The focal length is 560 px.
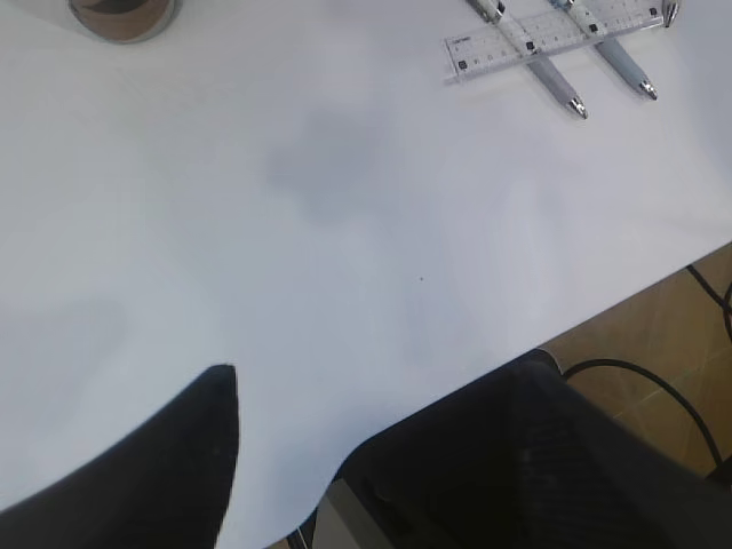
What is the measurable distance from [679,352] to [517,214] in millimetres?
1094

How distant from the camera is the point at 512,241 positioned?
0.360m

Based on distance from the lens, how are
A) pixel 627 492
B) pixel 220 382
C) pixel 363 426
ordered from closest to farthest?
pixel 627 492, pixel 220 382, pixel 363 426

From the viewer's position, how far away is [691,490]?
2.91 inches

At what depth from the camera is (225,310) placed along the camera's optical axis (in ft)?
1.037

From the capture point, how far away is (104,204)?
30.9cm

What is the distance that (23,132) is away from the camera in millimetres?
304

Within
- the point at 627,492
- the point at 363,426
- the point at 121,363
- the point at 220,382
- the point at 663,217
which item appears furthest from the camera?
the point at 663,217

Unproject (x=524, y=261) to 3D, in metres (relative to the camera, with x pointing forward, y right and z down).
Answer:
(0.360, 0.101, 0.003)

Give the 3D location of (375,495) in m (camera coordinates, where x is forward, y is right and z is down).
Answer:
(0.610, 0.010, 0.259)

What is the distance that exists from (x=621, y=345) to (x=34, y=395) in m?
1.179

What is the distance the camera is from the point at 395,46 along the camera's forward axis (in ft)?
1.176

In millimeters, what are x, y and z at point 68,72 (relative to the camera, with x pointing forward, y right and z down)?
(313, -164, -101)

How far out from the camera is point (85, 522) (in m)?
0.066

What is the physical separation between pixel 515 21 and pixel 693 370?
115.6cm

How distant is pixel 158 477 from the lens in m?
0.078

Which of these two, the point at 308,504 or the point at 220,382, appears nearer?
the point at 220,382

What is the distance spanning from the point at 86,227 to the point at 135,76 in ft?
0.295

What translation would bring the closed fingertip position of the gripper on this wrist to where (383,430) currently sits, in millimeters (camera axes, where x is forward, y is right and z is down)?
(208, 8, 70)

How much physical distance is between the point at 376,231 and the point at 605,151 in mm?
170

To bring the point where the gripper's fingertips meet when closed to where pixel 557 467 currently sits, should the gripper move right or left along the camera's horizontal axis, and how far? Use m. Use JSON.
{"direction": "right", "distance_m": 0.030}

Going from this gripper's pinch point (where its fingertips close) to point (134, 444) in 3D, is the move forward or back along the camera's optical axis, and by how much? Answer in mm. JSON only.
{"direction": "back", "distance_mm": 35}

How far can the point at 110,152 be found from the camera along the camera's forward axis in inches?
12.32

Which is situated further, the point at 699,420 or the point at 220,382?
the point at 699,420

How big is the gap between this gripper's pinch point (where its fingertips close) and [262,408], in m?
0.210

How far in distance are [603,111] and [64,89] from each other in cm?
33.5

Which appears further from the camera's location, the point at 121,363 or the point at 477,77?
the point at 477,77
